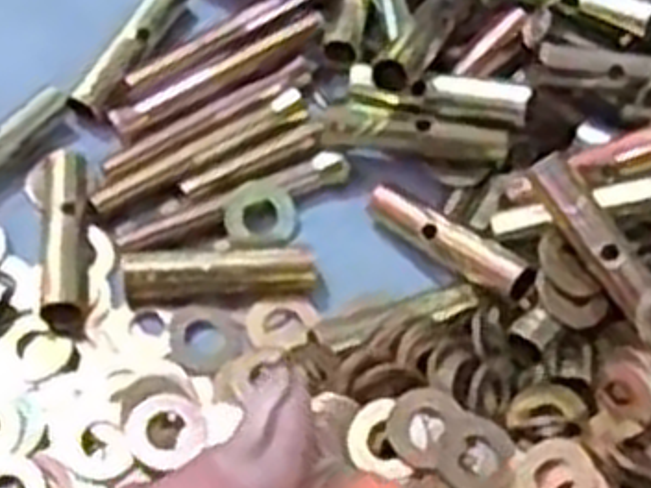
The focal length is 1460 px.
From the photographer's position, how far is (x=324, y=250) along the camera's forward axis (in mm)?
336

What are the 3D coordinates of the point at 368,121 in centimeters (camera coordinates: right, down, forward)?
(1.0, -2.9, 34.0)

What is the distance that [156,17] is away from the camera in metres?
0.357

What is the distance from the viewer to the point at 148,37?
1.159 ft

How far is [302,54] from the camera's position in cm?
35.5

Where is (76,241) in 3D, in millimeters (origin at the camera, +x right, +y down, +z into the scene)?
(-56, -1, 325)

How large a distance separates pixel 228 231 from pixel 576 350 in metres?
0.082

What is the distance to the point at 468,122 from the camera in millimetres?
338

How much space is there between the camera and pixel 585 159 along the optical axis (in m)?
0.323

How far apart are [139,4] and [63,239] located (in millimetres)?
70

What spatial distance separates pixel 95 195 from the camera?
33.5 centimetres

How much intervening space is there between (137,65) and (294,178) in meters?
0.048

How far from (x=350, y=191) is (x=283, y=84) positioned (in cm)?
3.2

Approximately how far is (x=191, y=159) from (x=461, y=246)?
0.219 feet

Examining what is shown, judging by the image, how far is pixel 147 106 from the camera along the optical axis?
0.346 meters

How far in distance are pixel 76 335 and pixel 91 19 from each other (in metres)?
0.084

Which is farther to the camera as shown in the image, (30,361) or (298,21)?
(298,21)

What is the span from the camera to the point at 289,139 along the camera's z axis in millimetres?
347

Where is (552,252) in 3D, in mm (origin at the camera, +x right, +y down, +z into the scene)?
(48, 2, 315)
